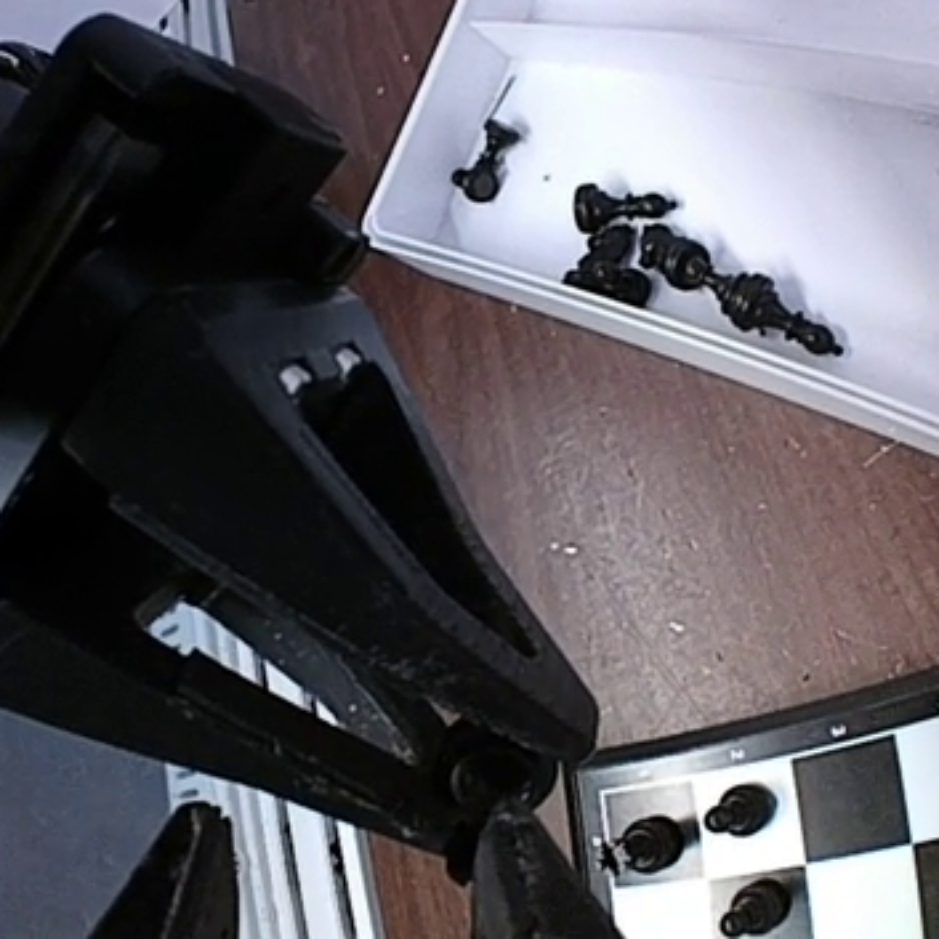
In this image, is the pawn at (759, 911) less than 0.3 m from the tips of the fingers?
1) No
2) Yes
2
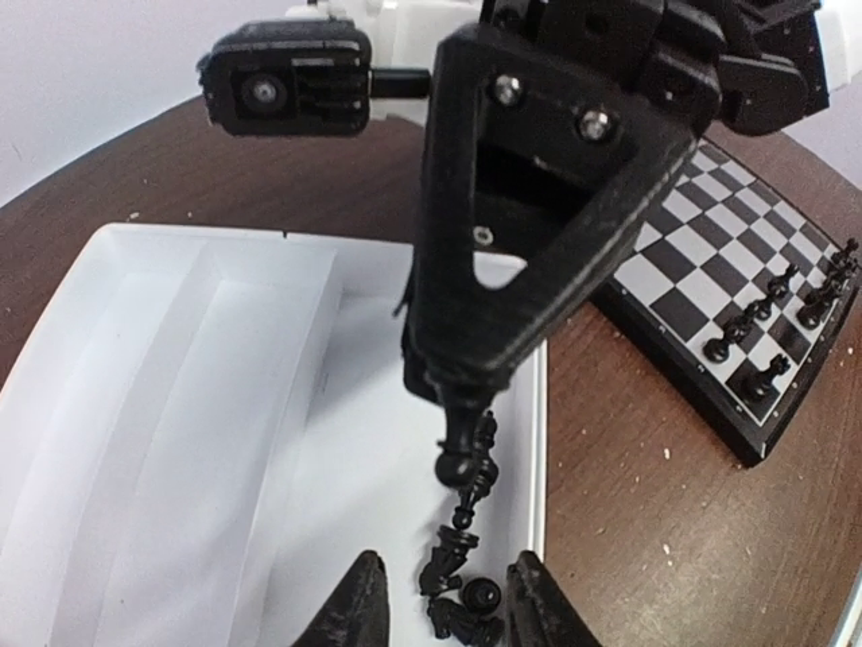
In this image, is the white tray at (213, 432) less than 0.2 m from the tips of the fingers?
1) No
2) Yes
2
